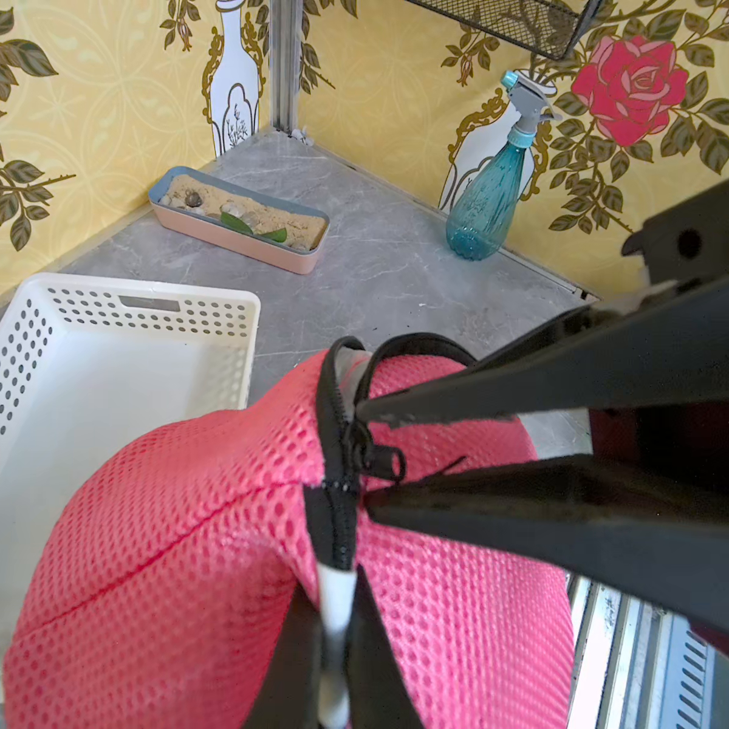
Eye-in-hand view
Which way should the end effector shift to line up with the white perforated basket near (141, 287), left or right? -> left
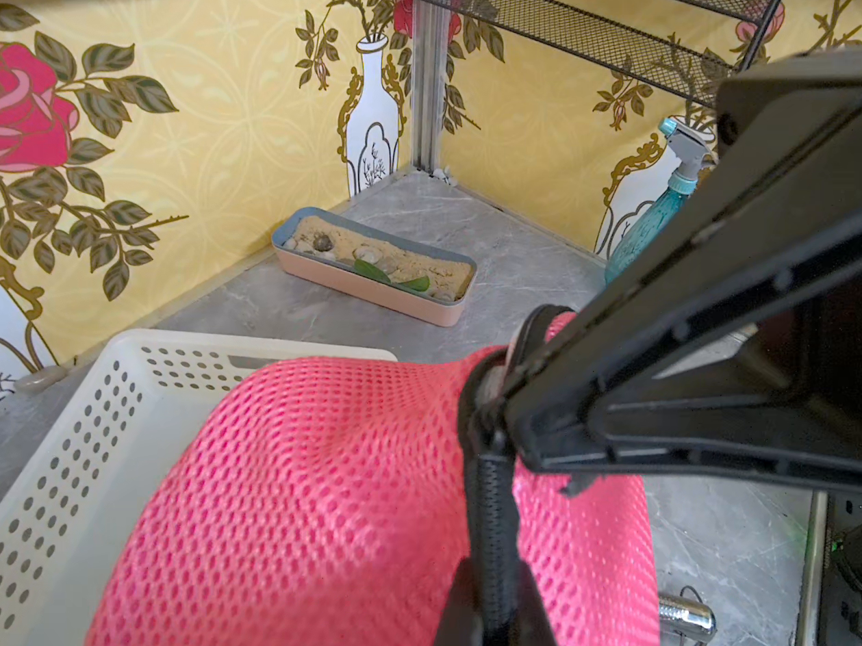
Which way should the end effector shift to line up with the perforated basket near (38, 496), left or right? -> left
